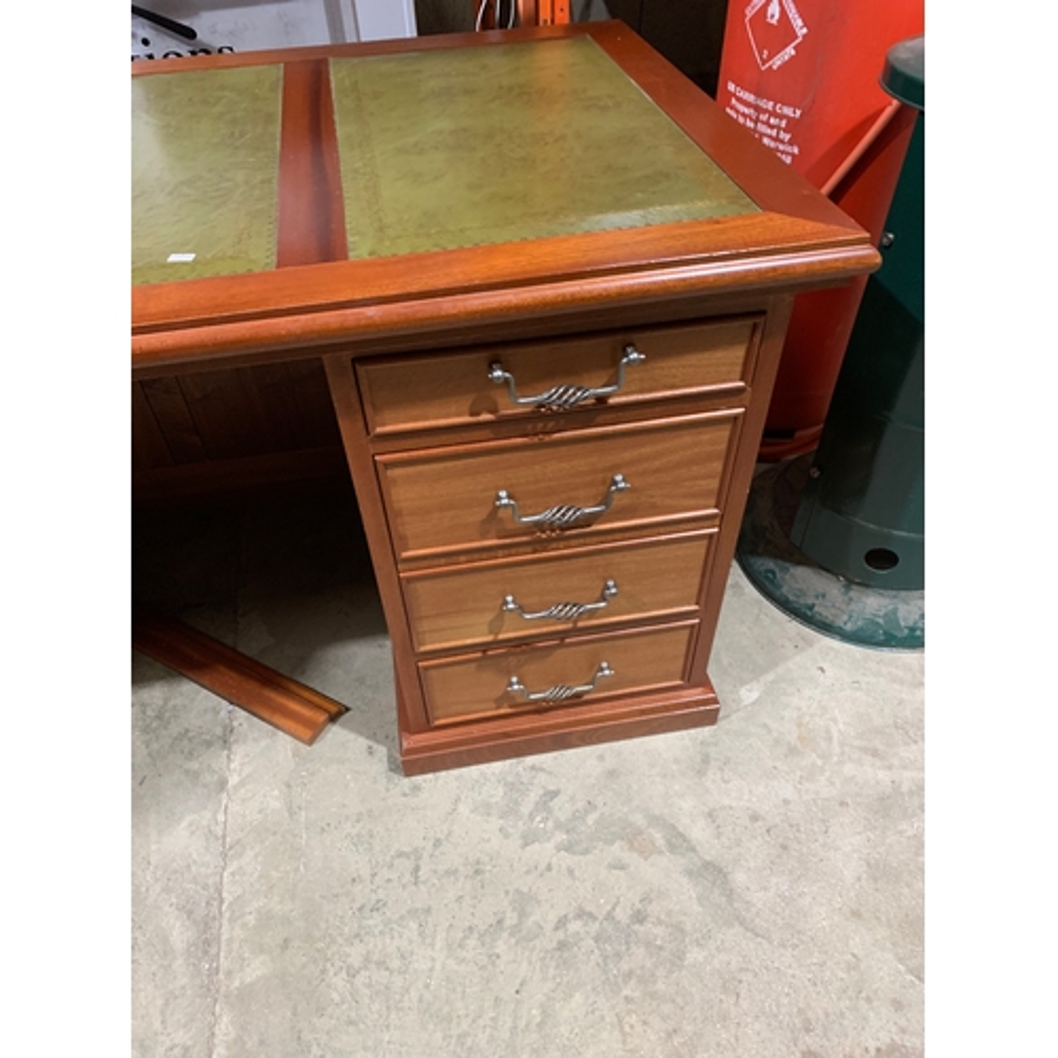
> Figure out the length of the wooden drawer front near (546, 373). Answer in m.
A ruler laid along the wooden drawer front near (546, 373) would read about 0.391m.
> Which of the two, the wooden drawer front near (546, 373) or the green barrel lid, is further from the camera?
Of the wooden drawer front near (546, 373) and the green barrel lid, the camera is farther from the green barrel lid.
